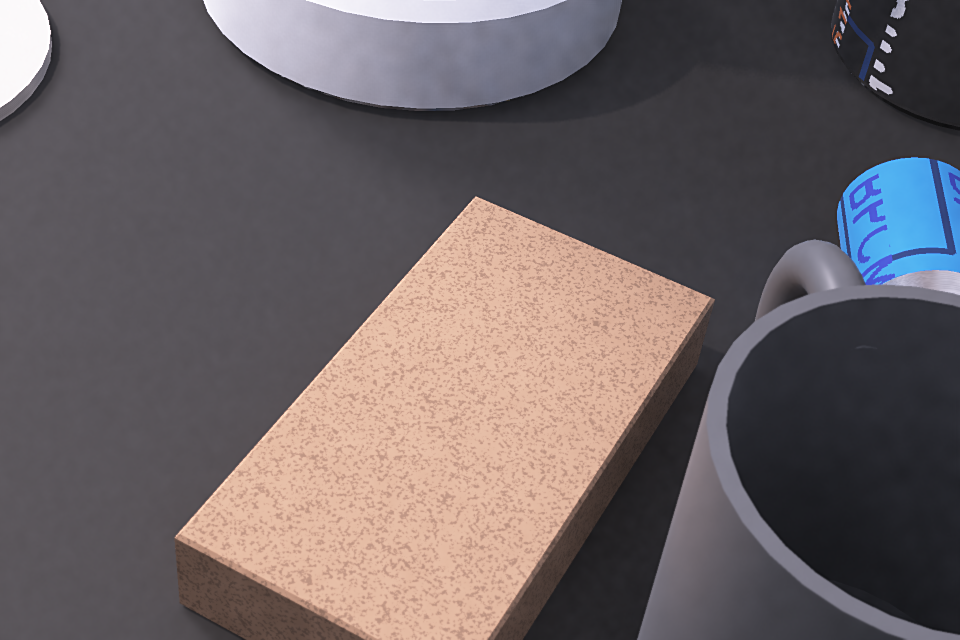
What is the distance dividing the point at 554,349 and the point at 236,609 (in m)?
0.086

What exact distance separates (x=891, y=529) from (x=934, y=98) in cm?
16.5

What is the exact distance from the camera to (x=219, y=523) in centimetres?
29.0

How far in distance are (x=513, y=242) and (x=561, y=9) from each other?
85 millimetres

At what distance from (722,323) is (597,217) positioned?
0.147 ft

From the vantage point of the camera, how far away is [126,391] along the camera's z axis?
1.117ft

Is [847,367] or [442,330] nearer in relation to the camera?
[847,367]

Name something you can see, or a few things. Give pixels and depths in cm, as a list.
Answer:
- box (449, 446): 30.8 cm

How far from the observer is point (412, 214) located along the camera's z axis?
38.9 centimetres

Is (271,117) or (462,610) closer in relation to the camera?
(462,610)

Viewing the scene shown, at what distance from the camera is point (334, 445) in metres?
0.306

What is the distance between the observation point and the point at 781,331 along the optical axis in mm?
256

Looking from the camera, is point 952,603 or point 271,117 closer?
point 952,603

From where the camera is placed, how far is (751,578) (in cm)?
22.7

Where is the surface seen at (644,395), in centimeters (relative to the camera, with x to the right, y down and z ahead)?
(3.4, 1.6, 32.2)

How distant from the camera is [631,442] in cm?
32.4

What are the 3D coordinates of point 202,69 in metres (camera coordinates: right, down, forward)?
(-0.075, -0.068, 0.422)

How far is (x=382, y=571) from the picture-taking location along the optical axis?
0.286m
